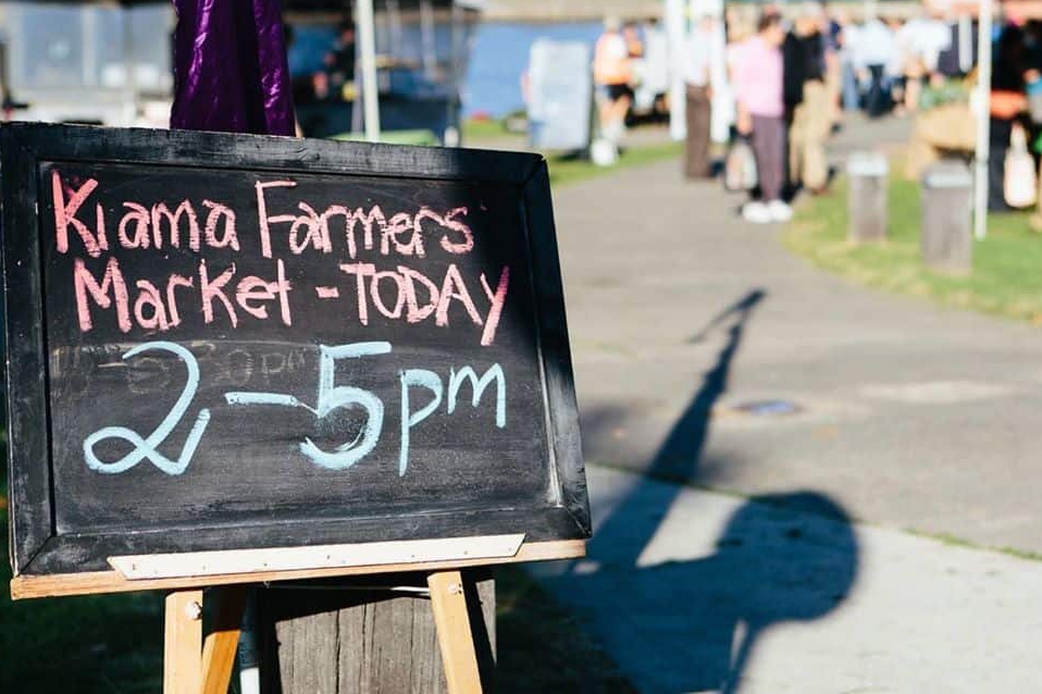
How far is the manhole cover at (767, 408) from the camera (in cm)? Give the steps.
Edge pixels: (731, 408), (801, 407)
Physical size ≈ 33.0 cm
Size in the image = √((801 − 731)² + (408 − 407)²) = 70 px
Focal length ≈ 1860 px
Depth = focal length × physical size ÷ size in the image = 1860 × 33.0 ÷ 70 = 876.9 cm
